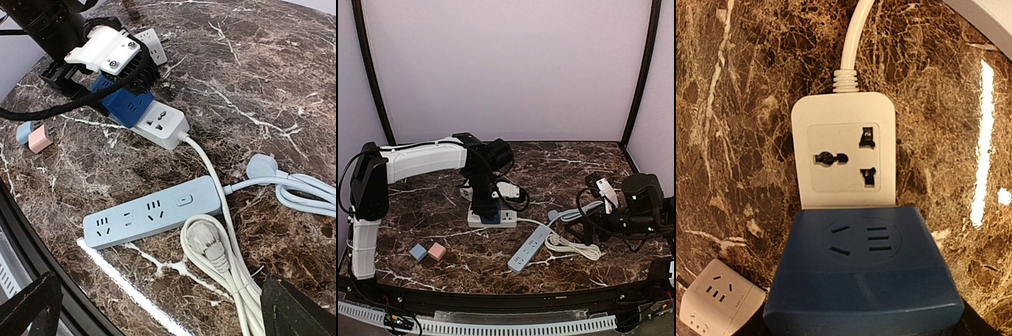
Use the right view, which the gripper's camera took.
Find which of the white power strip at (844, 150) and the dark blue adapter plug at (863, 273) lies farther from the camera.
white power strip
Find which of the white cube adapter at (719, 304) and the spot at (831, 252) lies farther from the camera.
white cube adapter at (719, 304)
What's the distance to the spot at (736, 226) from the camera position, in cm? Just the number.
17.4
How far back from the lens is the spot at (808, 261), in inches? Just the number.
2.9
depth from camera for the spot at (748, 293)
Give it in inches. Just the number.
6.8
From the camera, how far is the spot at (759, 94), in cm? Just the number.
14.0
